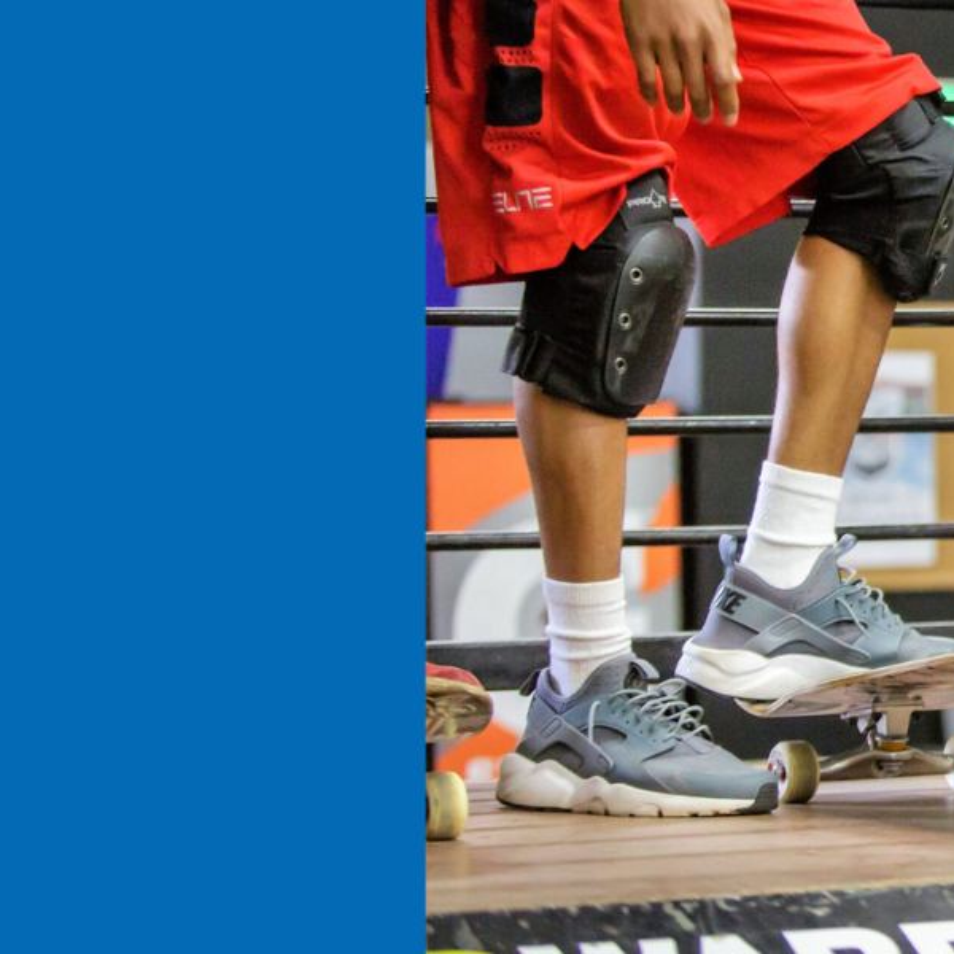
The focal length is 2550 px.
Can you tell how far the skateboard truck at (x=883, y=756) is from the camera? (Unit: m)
2.771
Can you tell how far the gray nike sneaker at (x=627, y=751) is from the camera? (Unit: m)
2.520
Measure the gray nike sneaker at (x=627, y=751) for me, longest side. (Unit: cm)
25.3
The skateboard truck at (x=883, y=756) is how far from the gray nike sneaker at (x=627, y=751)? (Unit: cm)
36.3
